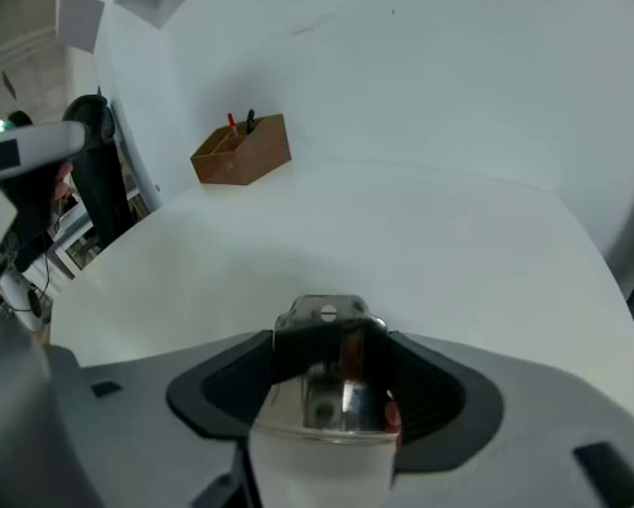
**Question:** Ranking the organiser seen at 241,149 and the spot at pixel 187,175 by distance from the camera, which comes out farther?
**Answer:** The spot at pixel 187,175.

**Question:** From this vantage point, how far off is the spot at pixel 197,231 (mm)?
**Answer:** Approximately 282 millimeters.

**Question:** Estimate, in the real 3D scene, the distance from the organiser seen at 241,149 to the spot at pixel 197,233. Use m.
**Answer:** Approximately 0.178 meters.

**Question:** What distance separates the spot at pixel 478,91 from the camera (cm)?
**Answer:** Approximately 18.1 centimeters.

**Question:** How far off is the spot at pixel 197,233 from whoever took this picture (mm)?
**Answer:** Approximately 278 millimeters.

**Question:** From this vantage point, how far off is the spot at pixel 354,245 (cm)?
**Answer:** Approximately 21.9 centimeters.

